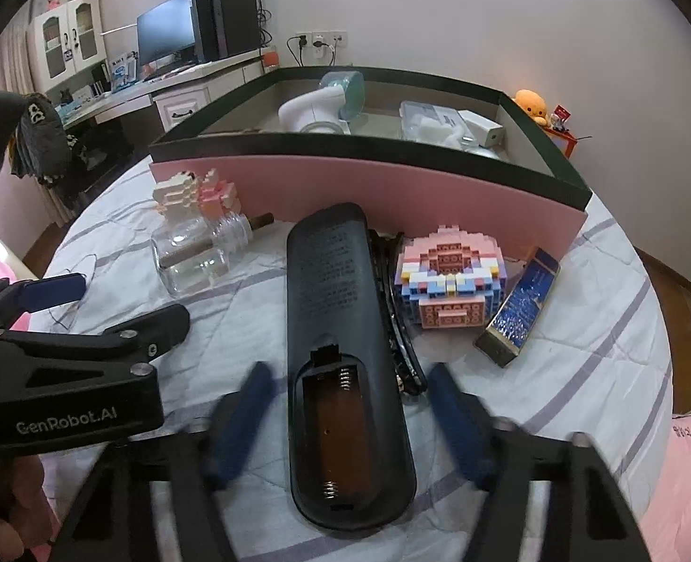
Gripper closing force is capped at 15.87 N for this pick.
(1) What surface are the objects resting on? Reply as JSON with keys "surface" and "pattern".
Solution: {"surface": "cloth-covered round table", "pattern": "white with grey-blue stripes"}
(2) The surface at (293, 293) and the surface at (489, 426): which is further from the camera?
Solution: surface at (293, 293)
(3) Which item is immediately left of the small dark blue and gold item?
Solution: the colorful brick-built toy
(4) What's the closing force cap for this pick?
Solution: 15.87 N
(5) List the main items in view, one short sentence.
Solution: There's a black remote, a small clear bottle, a colorful brick-built toy, a small dark blue box-shaped item and a large pink-sided tray with items in it.
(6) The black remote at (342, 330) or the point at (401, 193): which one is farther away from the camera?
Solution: point at (401, 193)
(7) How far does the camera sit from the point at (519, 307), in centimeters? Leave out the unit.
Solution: 12.2
